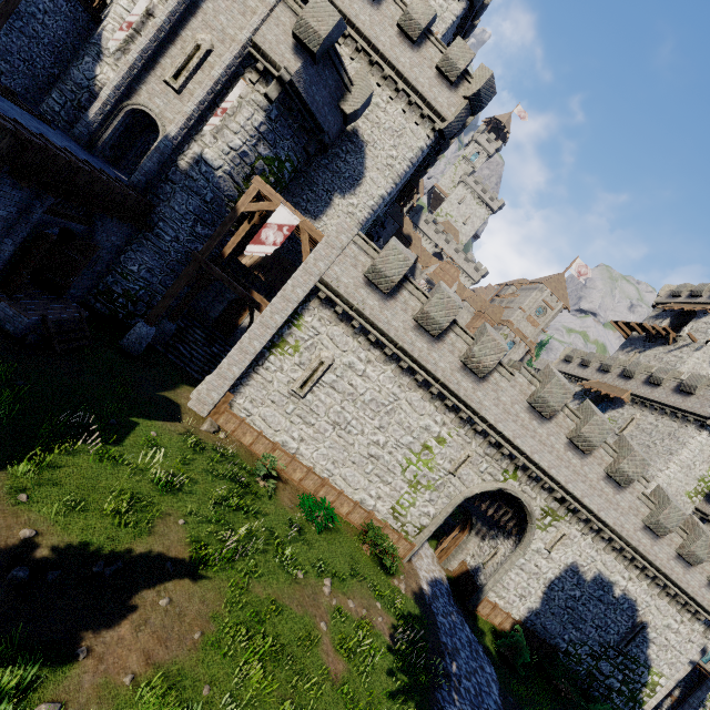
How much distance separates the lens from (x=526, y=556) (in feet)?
63.9

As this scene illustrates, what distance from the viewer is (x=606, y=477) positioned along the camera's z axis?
18.5m

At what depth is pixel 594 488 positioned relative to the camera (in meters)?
18.6

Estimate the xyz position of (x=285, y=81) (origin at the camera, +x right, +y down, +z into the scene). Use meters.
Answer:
(-3.11, -12.27, 15.93)

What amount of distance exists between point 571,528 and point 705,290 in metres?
41.4

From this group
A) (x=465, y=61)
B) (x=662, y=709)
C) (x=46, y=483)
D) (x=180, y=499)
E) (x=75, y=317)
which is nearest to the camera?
(x=46, y=483)

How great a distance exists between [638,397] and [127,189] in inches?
1699

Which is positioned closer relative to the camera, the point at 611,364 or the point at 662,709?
the point at 662,709

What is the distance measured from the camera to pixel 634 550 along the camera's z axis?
19625 mm

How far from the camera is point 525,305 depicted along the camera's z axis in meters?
59.2

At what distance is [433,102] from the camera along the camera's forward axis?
20547mm

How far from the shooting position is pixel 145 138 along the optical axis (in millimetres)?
18297

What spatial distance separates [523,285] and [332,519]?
2374 inches

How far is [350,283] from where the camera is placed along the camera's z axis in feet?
51.5

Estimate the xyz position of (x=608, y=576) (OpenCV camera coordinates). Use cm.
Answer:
(1446, 1262, 2025)

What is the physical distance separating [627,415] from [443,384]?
28.7 meters

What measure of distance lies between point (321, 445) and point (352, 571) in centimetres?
551

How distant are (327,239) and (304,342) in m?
4.70

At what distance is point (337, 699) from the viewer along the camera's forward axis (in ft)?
30.7

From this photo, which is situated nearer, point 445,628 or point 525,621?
point 445,628

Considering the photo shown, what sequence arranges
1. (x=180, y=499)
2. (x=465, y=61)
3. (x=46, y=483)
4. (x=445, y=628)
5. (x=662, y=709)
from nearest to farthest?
(x=46, y=483) < (x=180, y=499) < (x=445, y=628) < (x=465, y=61) < (x=662, y=709)

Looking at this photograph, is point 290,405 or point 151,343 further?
point 151,343

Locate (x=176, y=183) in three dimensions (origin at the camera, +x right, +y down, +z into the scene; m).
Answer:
(-8.38, -8.06, 16.70)
